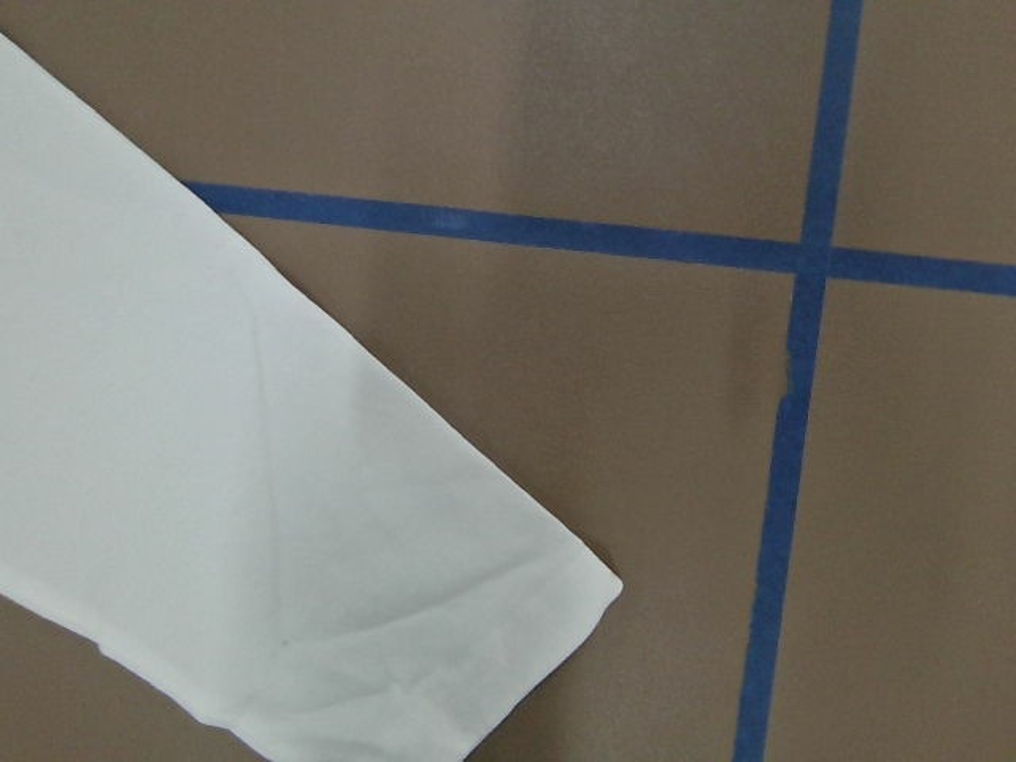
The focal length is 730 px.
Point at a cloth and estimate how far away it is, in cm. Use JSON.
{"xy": [238, 507], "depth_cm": 25.7}
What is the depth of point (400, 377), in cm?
25.3
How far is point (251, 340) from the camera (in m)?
0.25
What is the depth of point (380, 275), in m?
0.25
